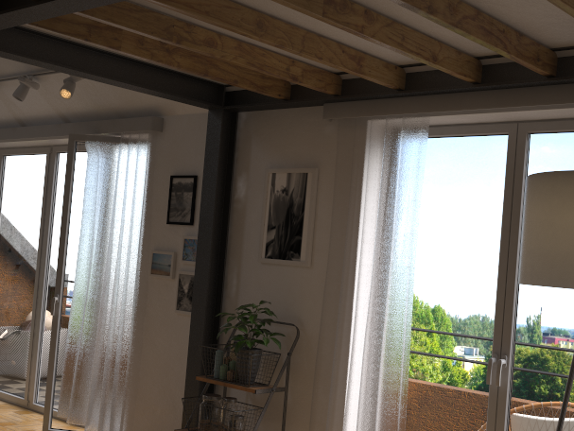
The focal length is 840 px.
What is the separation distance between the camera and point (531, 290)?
4142mm

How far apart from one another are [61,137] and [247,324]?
2746 mm

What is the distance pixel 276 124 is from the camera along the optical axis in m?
5.15

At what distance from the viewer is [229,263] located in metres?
5.32

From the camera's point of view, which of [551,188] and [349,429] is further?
[349,429]

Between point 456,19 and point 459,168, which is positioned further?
point 459,168

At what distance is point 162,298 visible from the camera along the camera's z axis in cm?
574

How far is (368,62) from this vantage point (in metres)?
4.14

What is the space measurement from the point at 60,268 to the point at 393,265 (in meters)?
2.91

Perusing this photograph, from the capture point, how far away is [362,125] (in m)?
4.64

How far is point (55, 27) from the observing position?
3.81m

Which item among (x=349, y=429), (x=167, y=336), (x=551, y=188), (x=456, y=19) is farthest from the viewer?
(x=167, y=336)

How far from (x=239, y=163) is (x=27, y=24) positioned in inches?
74.5

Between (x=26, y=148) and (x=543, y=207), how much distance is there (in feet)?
20.7

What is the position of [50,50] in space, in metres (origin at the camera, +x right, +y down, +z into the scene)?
(-1.23, -0.86, 4.43)

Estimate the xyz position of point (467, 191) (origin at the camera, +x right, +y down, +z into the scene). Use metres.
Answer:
(0.97, -0.13, 4.45)

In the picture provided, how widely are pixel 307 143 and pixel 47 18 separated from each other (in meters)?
1.88

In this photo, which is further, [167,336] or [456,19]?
[167,336]

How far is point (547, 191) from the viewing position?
2002 mm

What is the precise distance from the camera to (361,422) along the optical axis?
14.3 ft

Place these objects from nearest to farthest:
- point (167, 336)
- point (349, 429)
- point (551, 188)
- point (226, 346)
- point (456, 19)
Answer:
point (551, 188) → point (456, 19) → point (349, 429) → point (226, 346) → point (167, 336)

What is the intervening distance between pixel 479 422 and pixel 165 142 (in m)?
2.91

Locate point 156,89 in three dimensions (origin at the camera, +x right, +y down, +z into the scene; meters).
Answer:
(-0.75, -0.72, 4.87)
